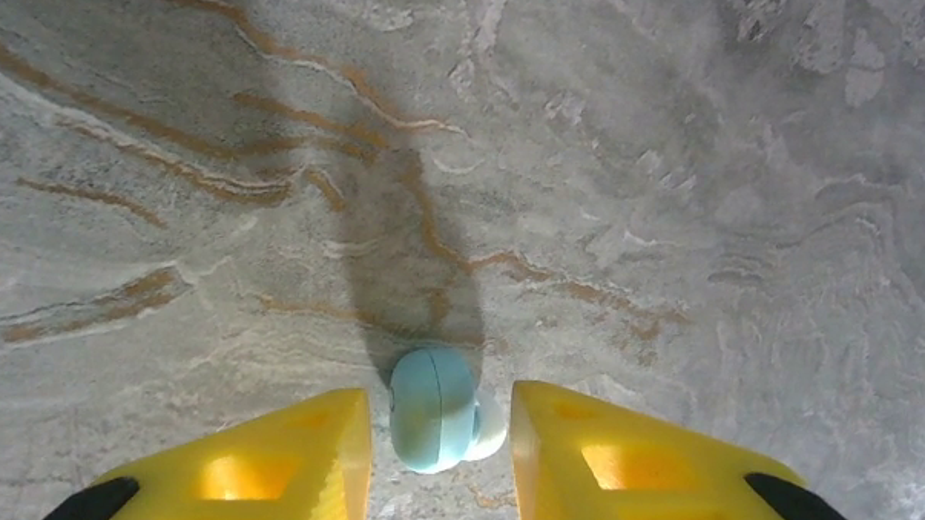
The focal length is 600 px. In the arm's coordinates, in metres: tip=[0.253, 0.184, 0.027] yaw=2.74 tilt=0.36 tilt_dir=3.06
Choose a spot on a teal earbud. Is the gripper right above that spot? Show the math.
Teal earbud: pixel (436, 410)
Going straight down, the gripper lands at: (435, 400)
Error right in the picture ≈ 0.000 m
Error up in the picture ≈ -0.001 m
Picture right, in the arm's axes = (cos(yaw), sin(yaw)) = (cos(2.74), sin(2.74)) = (-0.920, 0.391)
Picture up, in the arm's axes = (-sin(yaw), cos(yaw)) = (-0.391, -0.920)
Move = error right × picture right + error up × picture up = 0.000 × (-0.920, 0.391) + (-0.001) × (-0.391, -0.920) = (0.000, 0.001) m
Goal = tip + move = (0.253, 0.184) + (0.000, 0.001) = (0.253, 0.185) m
Length of the move = √(0.000² + 0.001²) = 0.001 m
Lined up (within 0.02 m)? 0.001 < 0.02, so yes
